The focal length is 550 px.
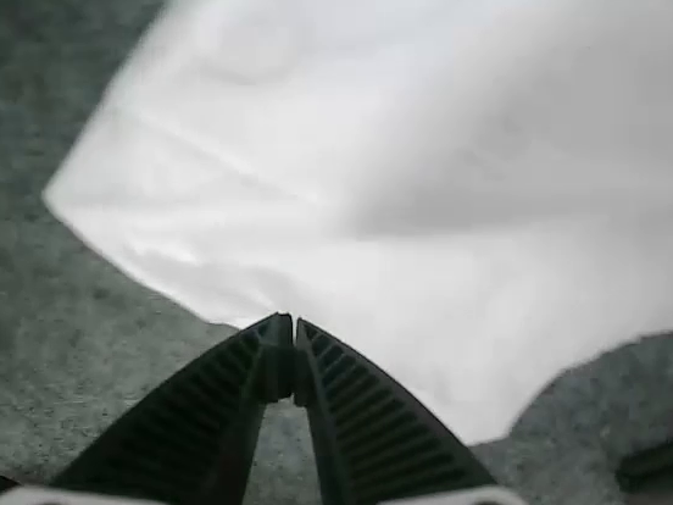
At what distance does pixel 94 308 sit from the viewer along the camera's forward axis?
209 millimetres

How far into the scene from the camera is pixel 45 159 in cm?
17.8

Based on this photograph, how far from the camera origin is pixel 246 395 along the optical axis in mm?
105

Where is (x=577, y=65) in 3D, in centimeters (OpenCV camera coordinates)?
(6.8, -5.3, 15.7)

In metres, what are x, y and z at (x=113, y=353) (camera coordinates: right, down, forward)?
(-0.089, 0.040, 0.220)

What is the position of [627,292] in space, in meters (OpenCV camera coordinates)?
(0.102, 0.014, 0.196)

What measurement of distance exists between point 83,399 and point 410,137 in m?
0.176

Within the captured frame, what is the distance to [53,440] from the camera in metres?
0.250

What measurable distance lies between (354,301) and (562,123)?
0.300ft

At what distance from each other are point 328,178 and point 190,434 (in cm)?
10.3

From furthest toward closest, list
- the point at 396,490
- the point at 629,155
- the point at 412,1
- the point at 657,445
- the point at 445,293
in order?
1. the point at 657,445
2. the point at 445,293
3. the point at 629,155
4. the point at 412,1
5. the point at 396,490

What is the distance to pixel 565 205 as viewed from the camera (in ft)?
0.589

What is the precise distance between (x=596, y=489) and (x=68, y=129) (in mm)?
262

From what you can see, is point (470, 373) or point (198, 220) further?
point (470, 373)

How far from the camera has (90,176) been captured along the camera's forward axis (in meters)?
0.180

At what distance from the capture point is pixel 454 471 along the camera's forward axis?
86mm

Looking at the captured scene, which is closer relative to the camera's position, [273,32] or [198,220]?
[273,32]

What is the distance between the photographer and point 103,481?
0.265 ft

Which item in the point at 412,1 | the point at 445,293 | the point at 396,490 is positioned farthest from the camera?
the point at 445,293

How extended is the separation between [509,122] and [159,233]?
12.1 cm

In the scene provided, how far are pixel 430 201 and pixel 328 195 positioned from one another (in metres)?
0.034

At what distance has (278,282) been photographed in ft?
0.654

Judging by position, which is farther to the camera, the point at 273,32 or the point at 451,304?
the point at 451,304
